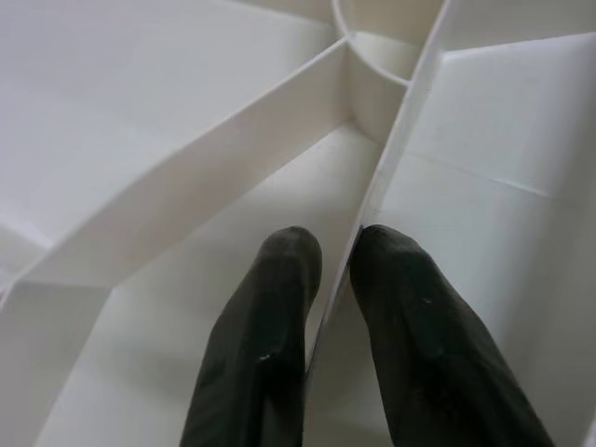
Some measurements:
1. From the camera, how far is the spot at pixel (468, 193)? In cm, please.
11.5cm
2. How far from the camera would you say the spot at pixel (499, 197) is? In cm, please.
11.4cm
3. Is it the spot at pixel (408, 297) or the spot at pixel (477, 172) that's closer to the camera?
The spot at pixel (408, 297)
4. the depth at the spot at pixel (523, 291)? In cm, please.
11.1cm
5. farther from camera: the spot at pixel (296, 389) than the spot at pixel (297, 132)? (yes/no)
No
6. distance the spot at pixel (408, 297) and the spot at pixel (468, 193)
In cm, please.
6.4cm
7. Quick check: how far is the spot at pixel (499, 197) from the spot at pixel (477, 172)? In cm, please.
1.0cm
